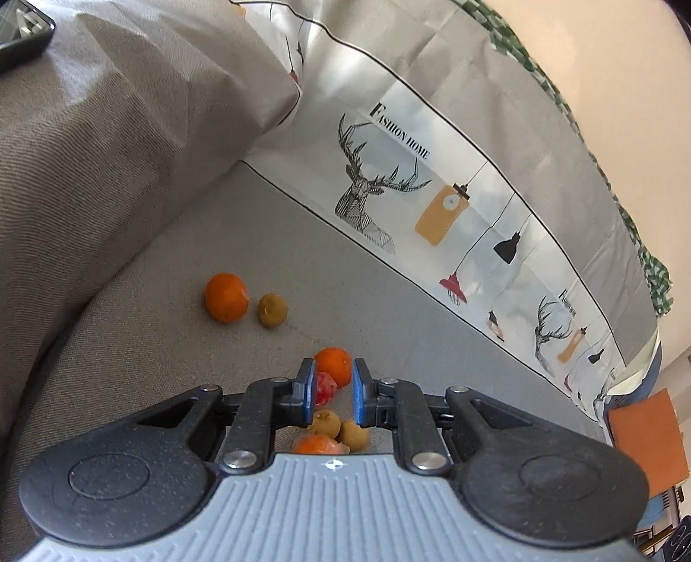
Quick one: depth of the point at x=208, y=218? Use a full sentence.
In camera coordinates, the point at x=208, y=218 has a depth of 29.4 cm.
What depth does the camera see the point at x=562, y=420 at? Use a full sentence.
Relative to the camera, the point at x=562, y=420 sits at a depth of 60.6 cm.
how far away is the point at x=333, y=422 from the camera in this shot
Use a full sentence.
The camera depth at the point at x=333, y=422 is 23.4 cm.
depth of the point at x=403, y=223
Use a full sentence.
Along the camera's viewing axis, the point at x=403, y=223 is 55.9 cm out.
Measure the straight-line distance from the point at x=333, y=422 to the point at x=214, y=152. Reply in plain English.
Straight-line distance, the point at x=333, y=422 to the point at x=214, y=152: 23.7 cm.
